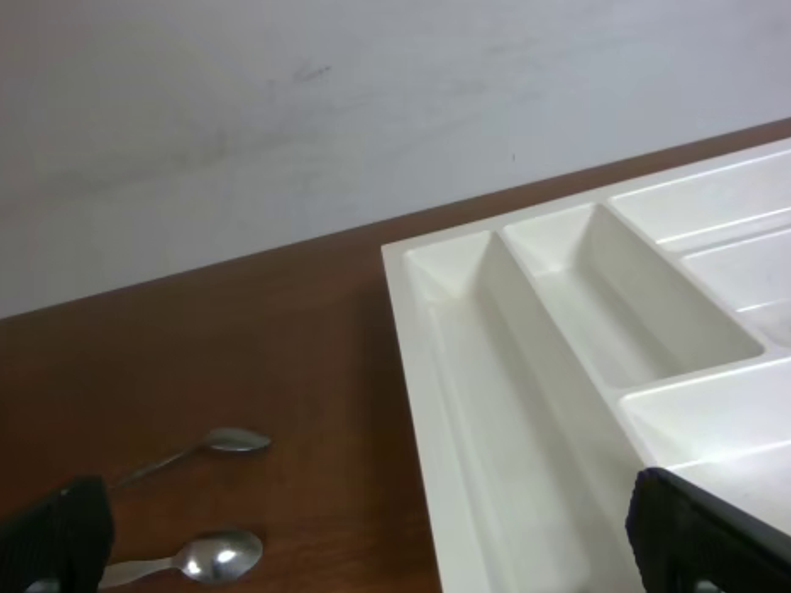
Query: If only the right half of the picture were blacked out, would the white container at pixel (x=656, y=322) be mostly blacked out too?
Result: yes
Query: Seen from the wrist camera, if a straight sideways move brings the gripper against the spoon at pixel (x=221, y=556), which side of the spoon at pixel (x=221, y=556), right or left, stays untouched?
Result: left
